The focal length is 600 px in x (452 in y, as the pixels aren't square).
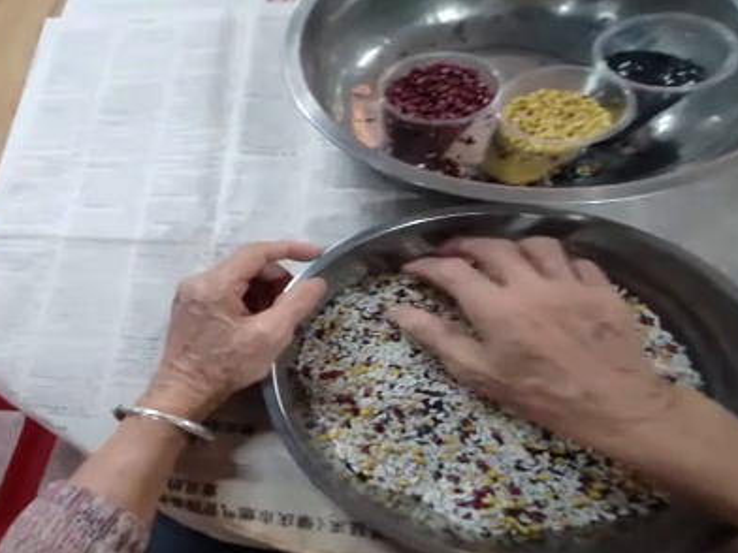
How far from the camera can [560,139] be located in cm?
38.4

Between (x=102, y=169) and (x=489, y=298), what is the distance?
0.286m

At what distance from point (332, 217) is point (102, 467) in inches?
9.89

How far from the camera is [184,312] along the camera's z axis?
0.315m

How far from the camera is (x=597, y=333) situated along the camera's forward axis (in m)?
0.326

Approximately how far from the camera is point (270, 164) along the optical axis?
1.399ft

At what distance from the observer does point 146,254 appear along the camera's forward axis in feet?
1.274

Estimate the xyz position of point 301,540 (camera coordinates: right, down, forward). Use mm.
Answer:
(-35, 189, 325)

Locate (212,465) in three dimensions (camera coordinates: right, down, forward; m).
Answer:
(-0.087, 0.145, 0.336)

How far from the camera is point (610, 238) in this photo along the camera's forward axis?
1.338ft

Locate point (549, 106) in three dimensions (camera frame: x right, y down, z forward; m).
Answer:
(0.091, -0.125, 0.398)

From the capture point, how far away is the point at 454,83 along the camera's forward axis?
1.266ft

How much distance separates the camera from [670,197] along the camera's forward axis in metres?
0.443

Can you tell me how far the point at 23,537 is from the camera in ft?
0.770
